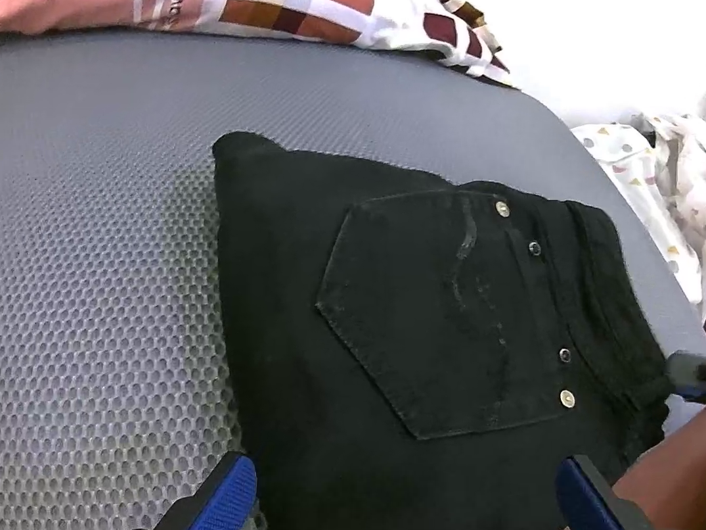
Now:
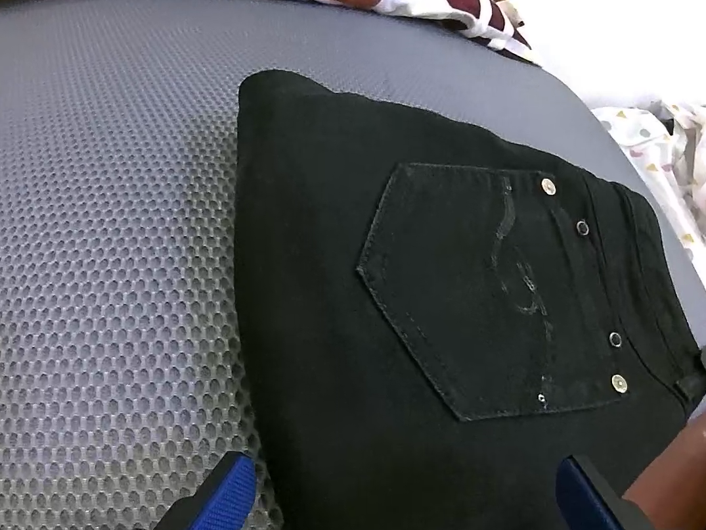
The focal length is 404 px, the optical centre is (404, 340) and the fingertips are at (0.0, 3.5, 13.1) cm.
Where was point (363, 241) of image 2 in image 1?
[320, 279]
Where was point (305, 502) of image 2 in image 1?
[283, 512]
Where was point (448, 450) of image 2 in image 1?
[409, 466]
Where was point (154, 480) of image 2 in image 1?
[152, 492]
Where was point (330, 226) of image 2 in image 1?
[290, 266]
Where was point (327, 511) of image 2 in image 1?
[304, 517]
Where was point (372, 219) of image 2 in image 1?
[329, 258]
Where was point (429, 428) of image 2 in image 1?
[389, 447]
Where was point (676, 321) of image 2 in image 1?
[636, 330]
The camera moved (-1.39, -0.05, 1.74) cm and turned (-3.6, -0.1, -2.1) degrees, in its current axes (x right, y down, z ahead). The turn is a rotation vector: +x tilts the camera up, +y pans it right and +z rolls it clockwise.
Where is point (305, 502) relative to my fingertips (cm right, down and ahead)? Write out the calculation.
Same point in image 1: (283, 512)
Lens distortion: too large to triangulate
Depth ≈ 11.6 cm
Right of the camera ≈ -3.1 cm
Down from the camera ≈ 5.0 cm
From the fingertips = (right, down, depth) - fingertips = (-3.1, 5.0, 11.6) - (0.0, 3.5, 13.1) = (-3.1, 1.5, -1.5) cm
If I closed now, would that point be between the fingertips? maybe
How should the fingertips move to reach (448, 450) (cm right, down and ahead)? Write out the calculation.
Same point in image 1: (409, 466)
Lens distortion: small
With the camera's turn undone = (409, 466) rotated by (3.6, 0.1, 2.1) degrees = (406, 439)
Parallax in x = 406 - 448 = -42 px
Pixels from centre = 406 - 404 = 2 px
Depth = (focal length * move right - pixels from centre * move ahead) / parallax = (404 * (-1.39) - 2 * 1.74) / (-42) = (-561.56 - 3.48) / (-42) = -565.04 / (-42) = 13.5 cm
Right of the camera = (x - centre x) * depth / focal length = (448 - 404) * 13.5 / 404 = 1.5 cm
Down from the camera = (y - centre y) * depth / focal length = (450 - 340) * 13.5 / 404 = 3.7 cm
From the fingertips = (right, down, depth) - fingertips = (1.5, 3.7, 13.5) - (0.0, 3.5, 13.1) = (1.5, 0.2, 0.4) cm
If I closed now, would that point be between the fingertips? yes
